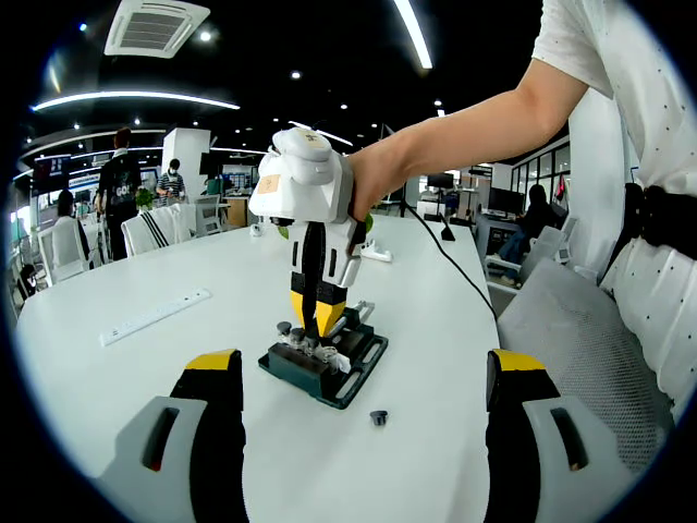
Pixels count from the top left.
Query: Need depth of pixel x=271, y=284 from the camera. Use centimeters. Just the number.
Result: 53.9
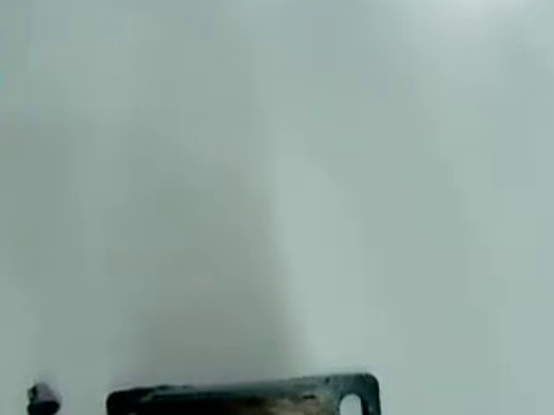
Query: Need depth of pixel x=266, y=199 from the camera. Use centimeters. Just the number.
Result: 21.0
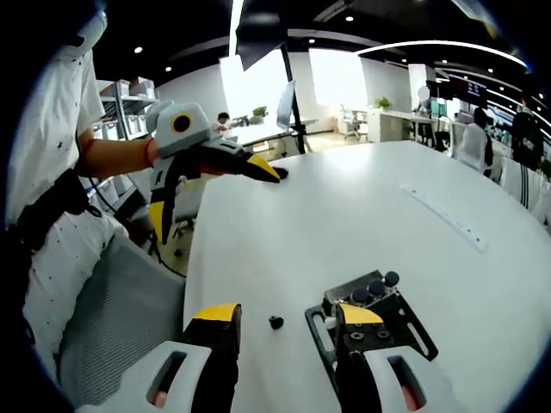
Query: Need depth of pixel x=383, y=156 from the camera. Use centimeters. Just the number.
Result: 66.4
